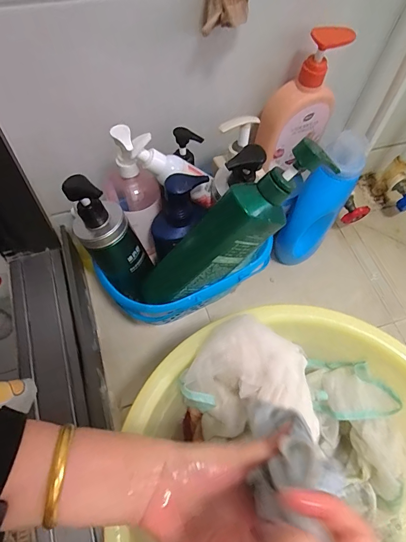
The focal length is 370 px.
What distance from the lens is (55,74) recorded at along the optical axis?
425mm

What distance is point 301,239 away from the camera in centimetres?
57.0

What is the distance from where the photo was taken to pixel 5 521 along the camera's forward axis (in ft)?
0.77

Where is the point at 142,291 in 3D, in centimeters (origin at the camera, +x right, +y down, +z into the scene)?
(-8.1, 2.7, 48.6)

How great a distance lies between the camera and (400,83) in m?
0.49

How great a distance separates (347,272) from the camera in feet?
2.21

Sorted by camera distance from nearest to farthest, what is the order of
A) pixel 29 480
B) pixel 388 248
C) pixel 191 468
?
pixel 29 480 → pixel 191 468 → pixel 388 248

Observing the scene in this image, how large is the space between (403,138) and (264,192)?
1.536ft

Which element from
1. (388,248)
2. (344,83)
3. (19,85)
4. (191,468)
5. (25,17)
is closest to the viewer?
(191,468)

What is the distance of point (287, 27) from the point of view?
1.424 feet

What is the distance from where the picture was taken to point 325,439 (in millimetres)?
483

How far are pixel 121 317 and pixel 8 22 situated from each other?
0.40m

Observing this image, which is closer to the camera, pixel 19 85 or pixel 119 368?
pixel 19 85

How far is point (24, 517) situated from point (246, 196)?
32.6 centimetres

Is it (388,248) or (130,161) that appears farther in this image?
(388,248)

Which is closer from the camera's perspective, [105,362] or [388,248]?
[105,362]

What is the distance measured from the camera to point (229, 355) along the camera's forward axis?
0.39 m

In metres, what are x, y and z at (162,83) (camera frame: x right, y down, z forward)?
(-0.050, -0.232, 0.455)

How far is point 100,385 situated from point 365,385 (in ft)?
1.18

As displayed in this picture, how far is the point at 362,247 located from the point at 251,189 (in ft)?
1.30

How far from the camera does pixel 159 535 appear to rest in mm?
260

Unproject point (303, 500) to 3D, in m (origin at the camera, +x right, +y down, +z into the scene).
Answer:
(0.058, 0.132, 0.211)

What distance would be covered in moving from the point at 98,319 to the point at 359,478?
1.374 ft
